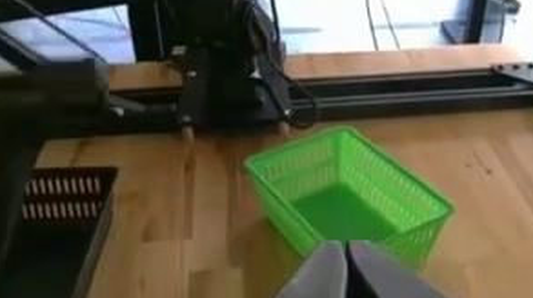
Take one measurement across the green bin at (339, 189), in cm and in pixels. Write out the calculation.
True span ~ 16.1 cm
Edge pixels: (273, 149), (421, 263)
Apparent span = sqrt((421 - 273)**2 + (263 - 149)**2) = 187 px
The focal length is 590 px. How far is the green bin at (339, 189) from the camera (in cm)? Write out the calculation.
Distance from the camera = focal length * true span / apparent span = 590 * 16.1 / 187 = 50.8 cm
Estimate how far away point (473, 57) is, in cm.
77.7
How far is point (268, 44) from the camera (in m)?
0.653
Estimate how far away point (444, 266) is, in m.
0.480
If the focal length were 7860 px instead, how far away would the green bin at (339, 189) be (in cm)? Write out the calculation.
Distance from the camera = focal length * true span / apparent span = 7860 * 16.1 / 187 = 676.7 cm
